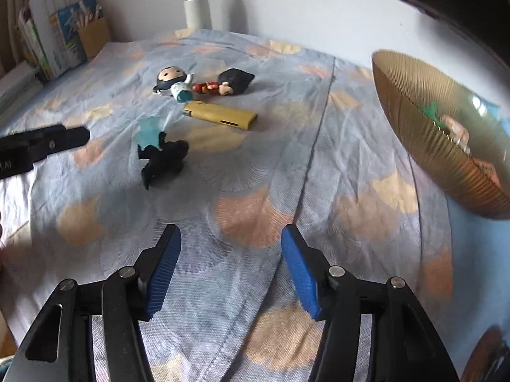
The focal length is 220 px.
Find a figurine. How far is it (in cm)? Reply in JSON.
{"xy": [165, 159], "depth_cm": 17.0}
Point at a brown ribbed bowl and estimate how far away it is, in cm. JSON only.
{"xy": [406, 82], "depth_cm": 18.6}
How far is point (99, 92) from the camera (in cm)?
31.3
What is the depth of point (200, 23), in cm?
33.5
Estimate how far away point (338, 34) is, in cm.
30.8
